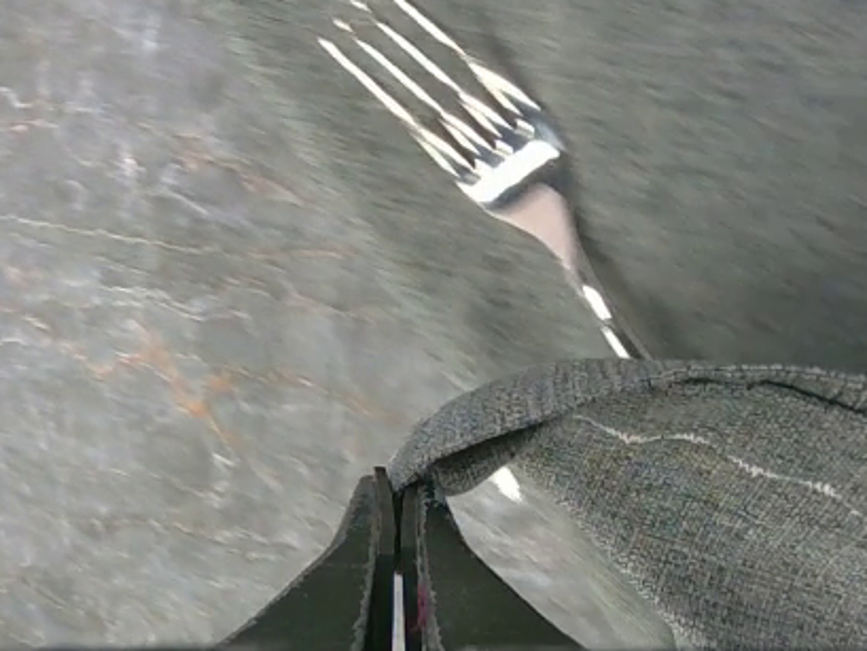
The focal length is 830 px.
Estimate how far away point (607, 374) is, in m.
0.166
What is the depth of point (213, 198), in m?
0.250
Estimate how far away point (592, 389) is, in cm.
16.4
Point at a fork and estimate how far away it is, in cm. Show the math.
Position in the image: (486, 134)
Edge pixels: (473, 201), (552, 125)
Size in the image = sqrt((552 - 473)^2 + (201 - 125)^2) = 110 px
Actual size ≈ 2.6 cm
Distance from the camera = focal length * actual size / size in the image = 830 * 2.6 / 110 = 19.6 cm
